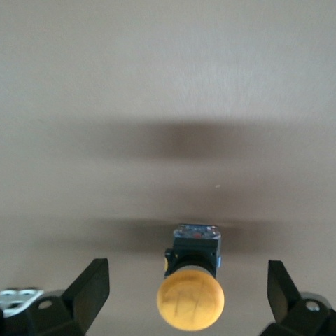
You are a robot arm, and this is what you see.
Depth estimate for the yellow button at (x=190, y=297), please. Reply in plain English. The estimated depth of the yellow button at (x=190, y=297) from the camera is 14.7 centimeters.
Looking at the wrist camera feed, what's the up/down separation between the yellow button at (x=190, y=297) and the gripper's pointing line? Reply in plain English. In the gripper's frame, the yellow button at (x=190, y=297)'s up/down displacement from the approach line is 0.8 centimeters down.
